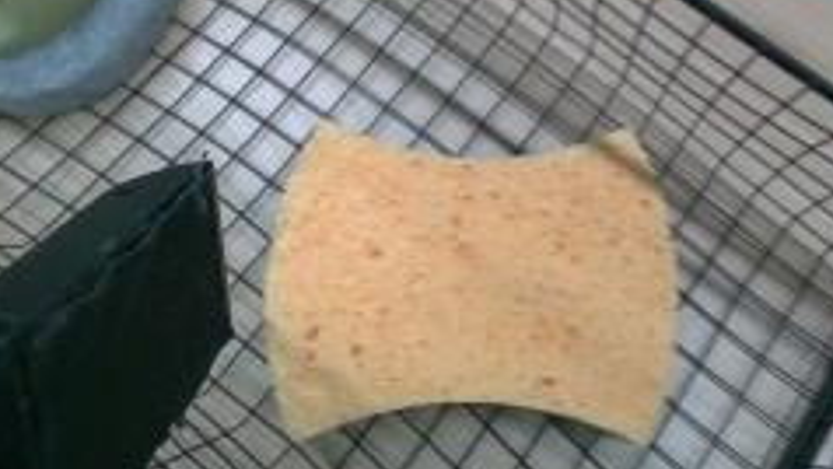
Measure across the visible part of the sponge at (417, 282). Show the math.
Physical size ≈ 10.1 cm
Edge pixels: (268, 281), (677, 285)
Size in the image = √((677 - 268)² + (285 - 281)²) = 409 px
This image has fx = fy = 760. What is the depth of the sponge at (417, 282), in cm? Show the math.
Distance from the camera = focal length · physical size / size in the image = 760 · 10.1 / 409 = 18.8 cm
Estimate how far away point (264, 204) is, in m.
0.218
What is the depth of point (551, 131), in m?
0.228
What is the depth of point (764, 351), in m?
0.209
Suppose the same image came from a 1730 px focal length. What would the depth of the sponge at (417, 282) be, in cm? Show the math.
Distance from the camera = focal length · physical size / size in the image = 1730 · 10.1 / 409 = 42.7 cm
